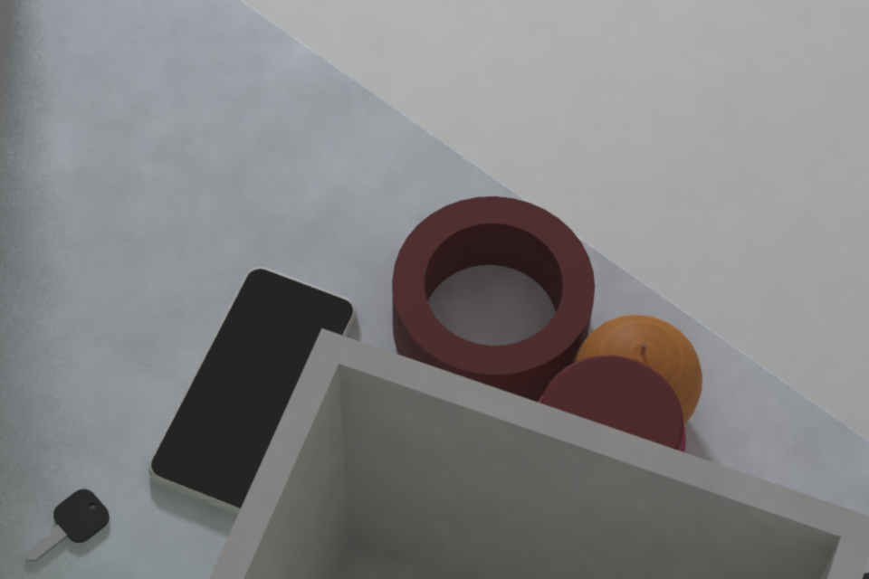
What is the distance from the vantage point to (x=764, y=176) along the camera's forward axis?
2219mm

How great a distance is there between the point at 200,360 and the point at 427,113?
41.80 inches

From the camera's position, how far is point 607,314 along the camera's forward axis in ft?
4.053

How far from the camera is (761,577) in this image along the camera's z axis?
100.5 centimetres

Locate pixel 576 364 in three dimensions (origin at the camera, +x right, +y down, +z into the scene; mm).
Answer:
(70, 37, 1072)

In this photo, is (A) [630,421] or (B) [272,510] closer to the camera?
(B) [272,510]

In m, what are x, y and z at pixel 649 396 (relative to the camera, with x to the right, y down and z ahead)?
(0.105, 0.052, 1.064)

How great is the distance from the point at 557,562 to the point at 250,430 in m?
0.203

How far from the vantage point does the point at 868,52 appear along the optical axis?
2.293 metres

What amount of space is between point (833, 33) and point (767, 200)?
0.222m

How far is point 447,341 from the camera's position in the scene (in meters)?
1.172

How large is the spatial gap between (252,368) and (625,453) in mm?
314

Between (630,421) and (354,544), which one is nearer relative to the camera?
(630,421)

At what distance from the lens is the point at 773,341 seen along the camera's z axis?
2.130 m

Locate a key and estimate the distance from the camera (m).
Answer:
[72,522], 1.167 m

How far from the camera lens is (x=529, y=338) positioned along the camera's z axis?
3.850ft

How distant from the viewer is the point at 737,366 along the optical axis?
1.221 metres

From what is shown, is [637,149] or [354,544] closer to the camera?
[354,544]
